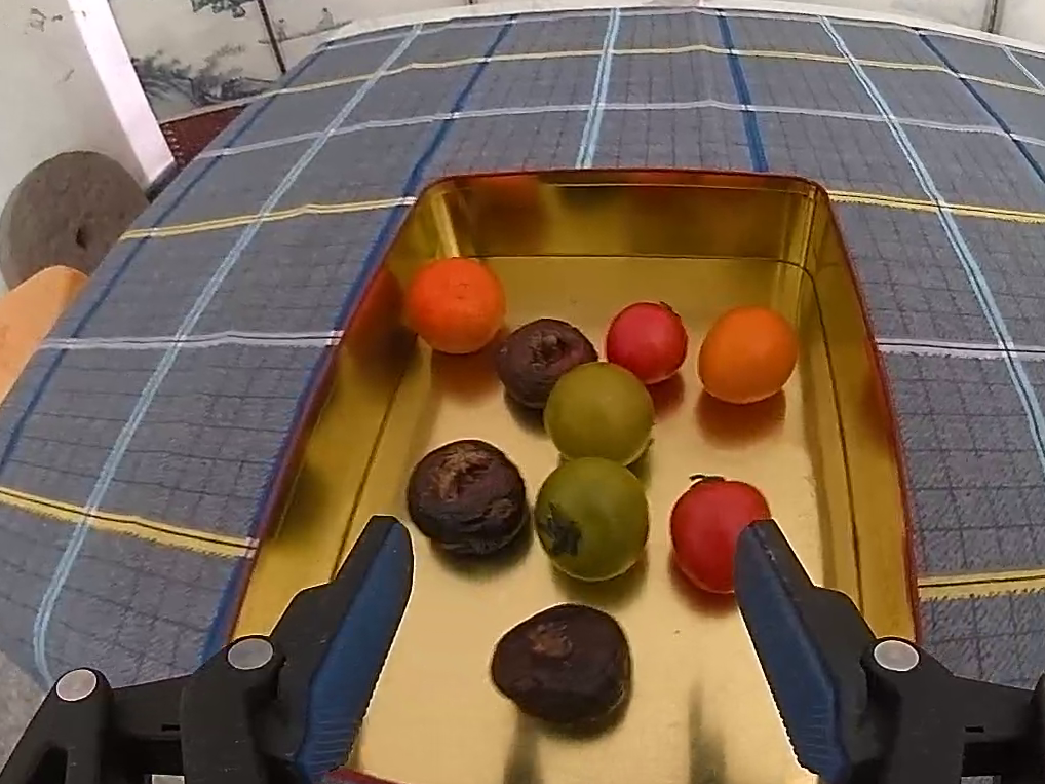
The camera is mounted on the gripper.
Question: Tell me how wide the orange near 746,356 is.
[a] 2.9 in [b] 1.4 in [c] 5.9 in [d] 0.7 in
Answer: b

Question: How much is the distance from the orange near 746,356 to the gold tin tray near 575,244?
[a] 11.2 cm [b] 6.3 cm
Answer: a

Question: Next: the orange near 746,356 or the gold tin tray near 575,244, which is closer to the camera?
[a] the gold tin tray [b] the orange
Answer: b

